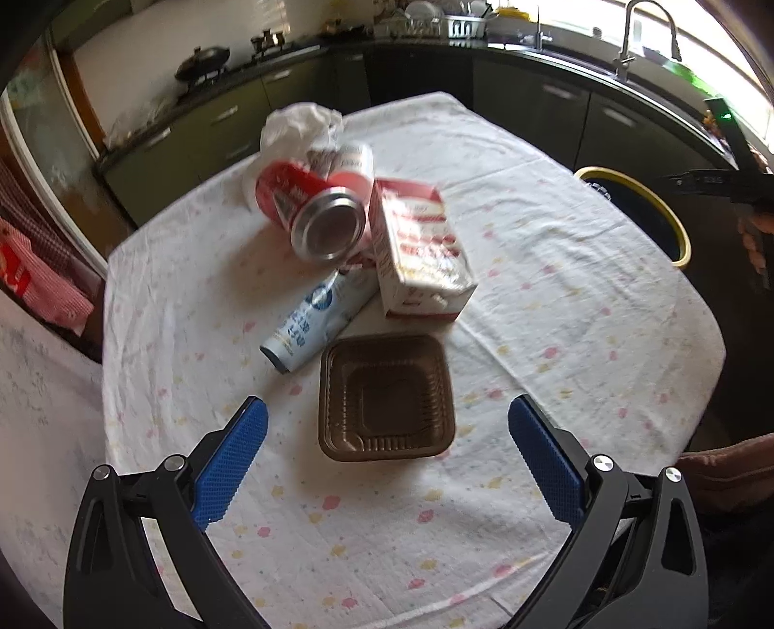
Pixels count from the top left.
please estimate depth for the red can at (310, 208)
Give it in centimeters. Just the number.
18.8
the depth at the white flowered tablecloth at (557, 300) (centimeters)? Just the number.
19.6
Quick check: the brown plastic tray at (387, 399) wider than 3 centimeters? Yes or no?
yes
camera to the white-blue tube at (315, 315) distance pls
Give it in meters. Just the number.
0.181
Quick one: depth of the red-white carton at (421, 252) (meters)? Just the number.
0.180
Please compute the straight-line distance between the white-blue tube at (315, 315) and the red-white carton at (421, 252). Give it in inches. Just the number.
3.0
